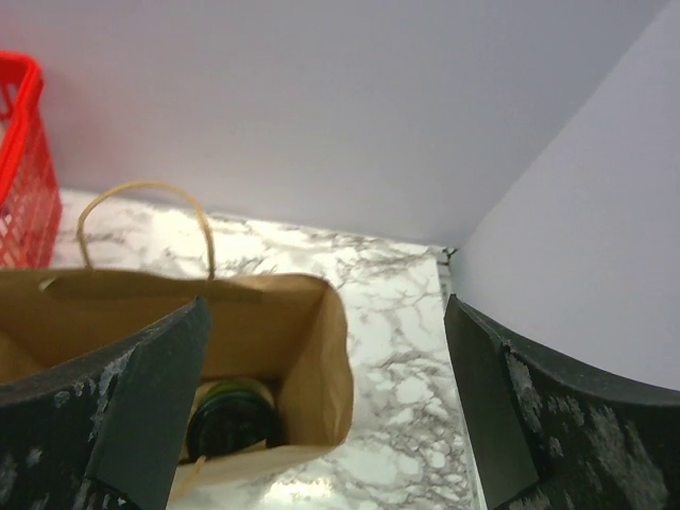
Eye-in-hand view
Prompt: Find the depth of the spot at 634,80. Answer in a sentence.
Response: The camera sees the spot at 634,80 at a depth of 17.9 inches.

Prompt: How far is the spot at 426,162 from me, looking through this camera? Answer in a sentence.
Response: From where the picture was taken, the spot at 426,162 is about 24.3 inches away.

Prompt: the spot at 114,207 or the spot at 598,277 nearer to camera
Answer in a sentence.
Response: Checking the spot at 114,207 against the spot at 598,277, the one with less depth is the spot at 598,277.

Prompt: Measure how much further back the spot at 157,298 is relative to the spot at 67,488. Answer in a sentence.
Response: Measured from the camera, the spot at 157,298 sits behind the spot at 67,488 by 9.9 inches.

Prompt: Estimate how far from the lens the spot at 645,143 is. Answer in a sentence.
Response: The spot at 645,143 is at a depth of 17.1 inches.

